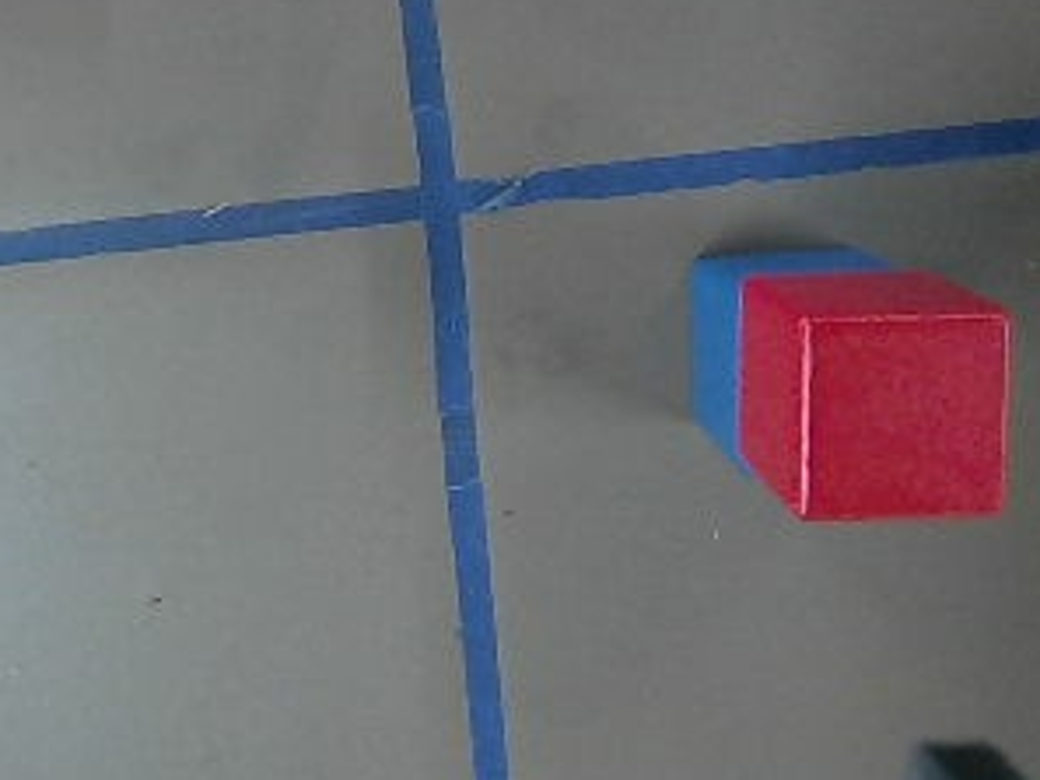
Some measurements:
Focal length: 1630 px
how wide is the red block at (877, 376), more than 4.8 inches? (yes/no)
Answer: no
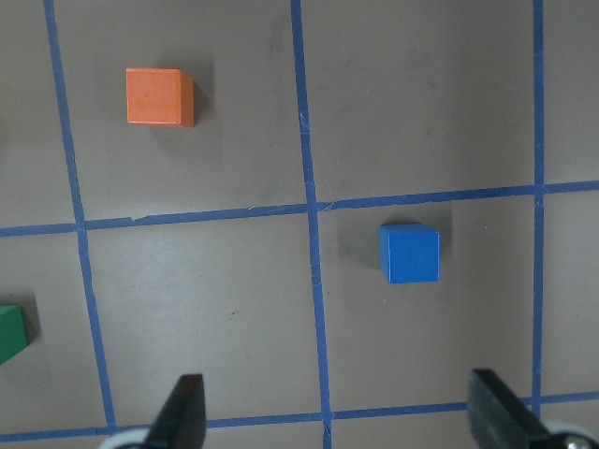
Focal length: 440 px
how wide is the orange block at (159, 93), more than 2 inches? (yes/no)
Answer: yes
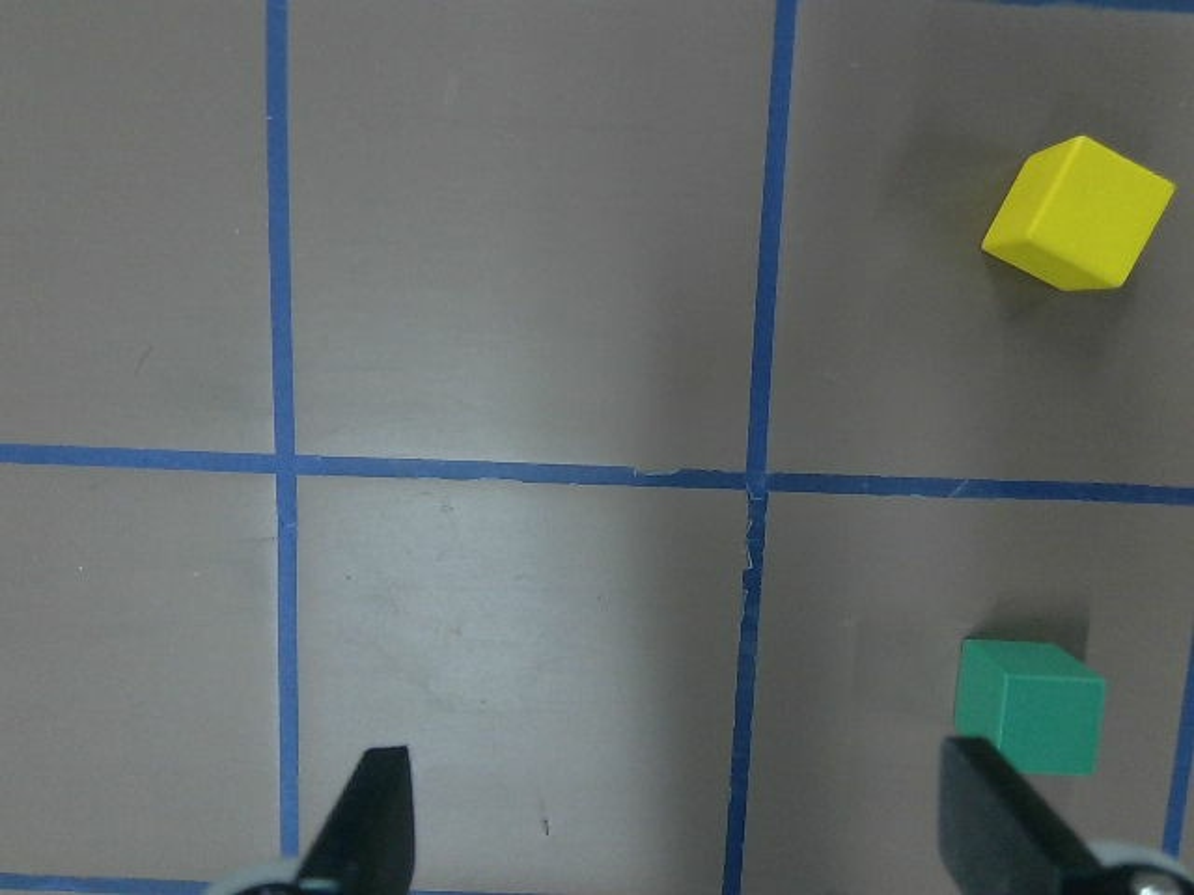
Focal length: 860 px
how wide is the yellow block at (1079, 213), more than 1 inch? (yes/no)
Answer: yes
